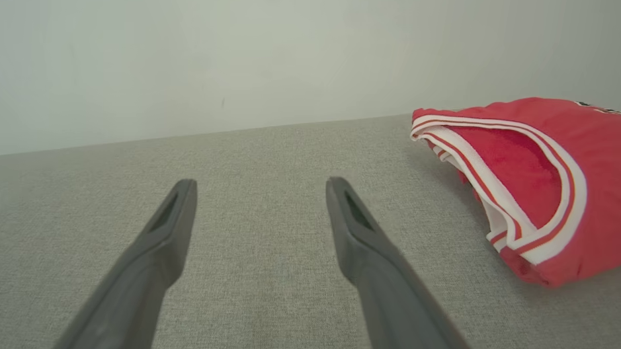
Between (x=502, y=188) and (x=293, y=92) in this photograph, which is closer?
(x=502, y=188)

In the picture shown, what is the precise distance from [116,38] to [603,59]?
0.88 meters

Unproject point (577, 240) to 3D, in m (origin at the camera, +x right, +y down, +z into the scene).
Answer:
(0.154, 0.038, 0.201)

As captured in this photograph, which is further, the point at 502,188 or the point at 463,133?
the point at 463,133

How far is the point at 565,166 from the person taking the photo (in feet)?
0.79

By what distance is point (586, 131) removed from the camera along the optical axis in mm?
260

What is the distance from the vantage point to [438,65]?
23.92 inches

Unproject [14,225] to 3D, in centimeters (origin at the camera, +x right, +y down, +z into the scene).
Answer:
(-29.9, 5.1, 29.1)

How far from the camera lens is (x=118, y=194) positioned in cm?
32.6

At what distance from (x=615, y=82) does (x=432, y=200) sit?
603 millimetres

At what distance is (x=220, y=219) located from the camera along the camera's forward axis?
0.28m

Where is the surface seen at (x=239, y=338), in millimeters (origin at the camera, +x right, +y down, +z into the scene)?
(-44, 102, 195)

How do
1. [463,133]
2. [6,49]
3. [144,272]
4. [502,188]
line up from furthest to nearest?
[6,49] > [463,133] > [502,188] > [144,272]

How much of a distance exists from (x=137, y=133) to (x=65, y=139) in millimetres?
166

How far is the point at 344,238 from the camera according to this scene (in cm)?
9.2

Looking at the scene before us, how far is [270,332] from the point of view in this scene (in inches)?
7.82

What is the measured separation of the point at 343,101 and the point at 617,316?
50.0 cm

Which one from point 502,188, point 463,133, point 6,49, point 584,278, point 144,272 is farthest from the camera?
point 6,49

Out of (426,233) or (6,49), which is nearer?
(426,233)

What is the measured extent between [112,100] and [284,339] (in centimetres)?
61.5

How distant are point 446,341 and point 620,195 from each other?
22.7cm

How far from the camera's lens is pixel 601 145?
24.9 centimetres

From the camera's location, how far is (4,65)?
56.1 centimetres
